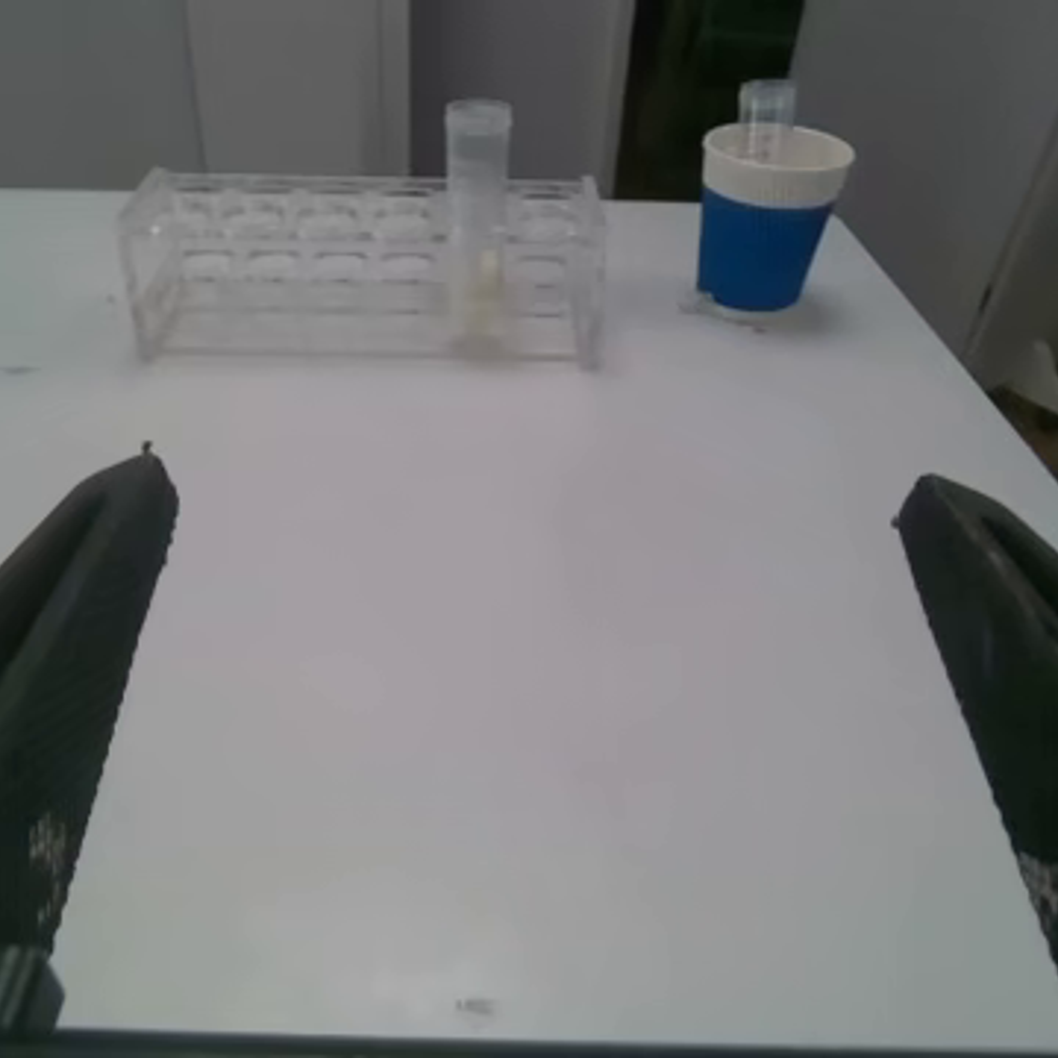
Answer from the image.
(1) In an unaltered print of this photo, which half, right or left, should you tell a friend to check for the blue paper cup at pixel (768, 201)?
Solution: right
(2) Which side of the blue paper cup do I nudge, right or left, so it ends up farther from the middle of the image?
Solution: left
